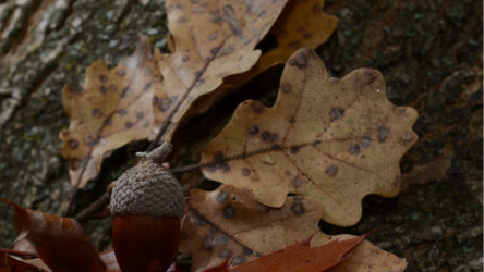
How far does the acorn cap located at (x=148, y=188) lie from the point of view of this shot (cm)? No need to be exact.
22 centimetres
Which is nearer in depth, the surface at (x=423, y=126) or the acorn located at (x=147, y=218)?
The acorn located at (x=147, y=218)
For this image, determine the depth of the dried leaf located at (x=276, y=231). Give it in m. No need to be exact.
0.25 metres
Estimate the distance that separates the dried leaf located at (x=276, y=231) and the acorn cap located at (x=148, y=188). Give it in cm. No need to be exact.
4 centimetres
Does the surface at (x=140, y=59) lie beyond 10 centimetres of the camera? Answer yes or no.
Yes
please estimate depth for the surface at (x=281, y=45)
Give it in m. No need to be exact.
0.28 metres
